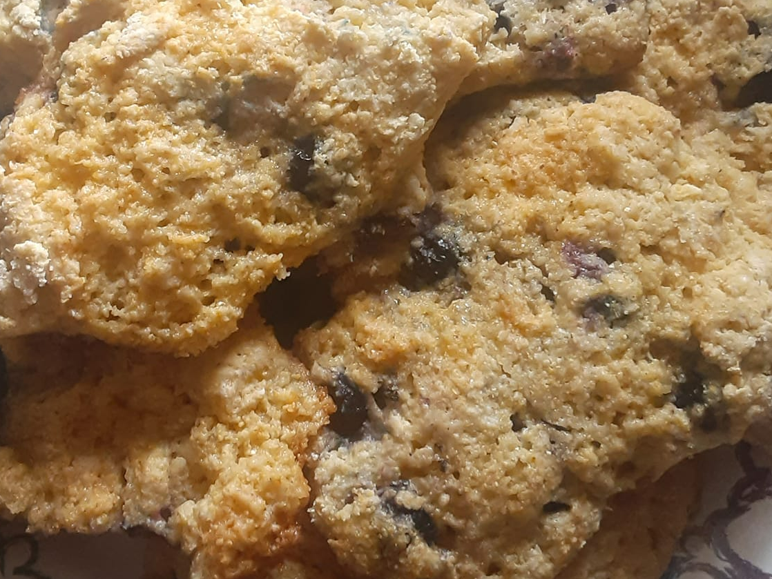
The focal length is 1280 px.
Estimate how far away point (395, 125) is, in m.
0.291
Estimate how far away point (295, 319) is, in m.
0.313
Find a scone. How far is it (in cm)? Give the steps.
Location: (554, 345)
Edge pixels: (317, 527), (758, 184)
Apparent size = sqrt((758 - 317)^2 + (527 - 184)^2) = 559 px
Physical size: about 13.0 cm
Depth = focal length * physical size / apparent size = 1280 * 13.0 / 559 = 29.8 cm
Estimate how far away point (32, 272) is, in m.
0.280
